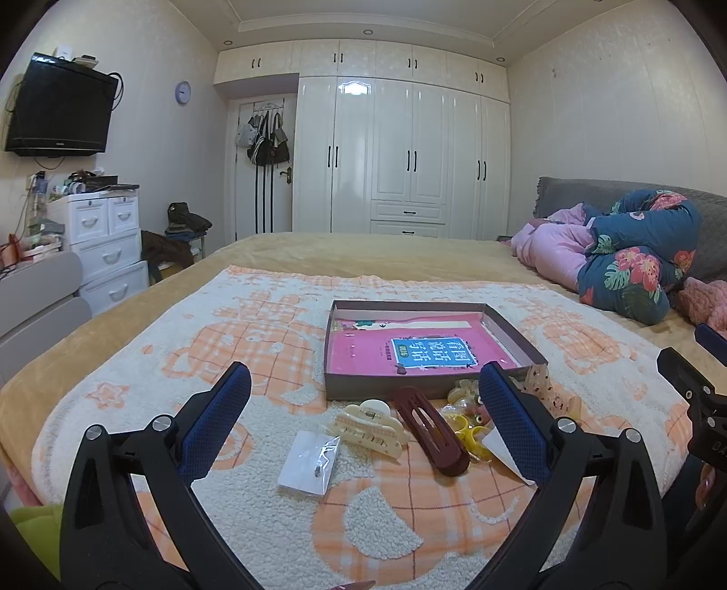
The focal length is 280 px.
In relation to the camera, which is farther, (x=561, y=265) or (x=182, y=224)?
(x=182, y=224)

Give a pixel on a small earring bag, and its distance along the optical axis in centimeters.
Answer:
(309,461), 19.9 centimeters

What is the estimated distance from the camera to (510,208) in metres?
2.765

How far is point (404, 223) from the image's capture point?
2799mm

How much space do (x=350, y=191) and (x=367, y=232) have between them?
17.97 inches

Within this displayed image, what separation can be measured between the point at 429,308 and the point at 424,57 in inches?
123.19

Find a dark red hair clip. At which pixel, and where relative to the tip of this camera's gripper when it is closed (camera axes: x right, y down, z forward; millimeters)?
(432, 436), offset (65, 103, 100)

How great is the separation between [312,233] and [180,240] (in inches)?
45.63

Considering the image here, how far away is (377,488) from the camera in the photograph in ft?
0.606

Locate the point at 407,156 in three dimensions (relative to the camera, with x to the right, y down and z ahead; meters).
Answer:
(0.449, -1.348, 2.592)

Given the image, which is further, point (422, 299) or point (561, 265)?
point (561, 265)

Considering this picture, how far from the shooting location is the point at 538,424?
65 millimetres

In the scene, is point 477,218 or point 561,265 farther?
point 477,218

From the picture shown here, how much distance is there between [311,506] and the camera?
0.164 metres

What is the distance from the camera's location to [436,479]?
0.193m

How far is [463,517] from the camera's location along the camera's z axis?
0.497 ft

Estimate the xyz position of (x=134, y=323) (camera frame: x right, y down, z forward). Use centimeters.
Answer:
(-44.1, 6.7, 40.4)

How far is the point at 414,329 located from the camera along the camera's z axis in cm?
48.6

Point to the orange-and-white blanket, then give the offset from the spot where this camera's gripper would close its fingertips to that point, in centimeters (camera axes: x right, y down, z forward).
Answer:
[255, 327], offset (-18.5, 3.1, 32.5)

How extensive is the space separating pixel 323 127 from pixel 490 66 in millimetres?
2153

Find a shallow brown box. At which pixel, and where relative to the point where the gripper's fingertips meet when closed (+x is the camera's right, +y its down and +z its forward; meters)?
(339,390), offset (-0.026, 0.080, 0.170)
